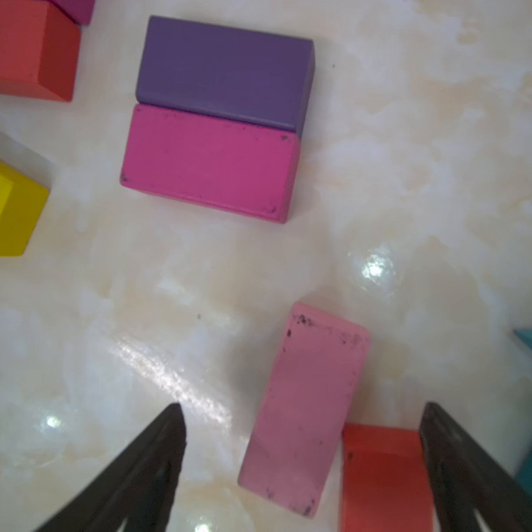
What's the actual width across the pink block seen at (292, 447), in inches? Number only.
1.1

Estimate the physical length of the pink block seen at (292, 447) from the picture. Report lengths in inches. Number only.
2.5

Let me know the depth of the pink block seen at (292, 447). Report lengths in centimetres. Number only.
10.1

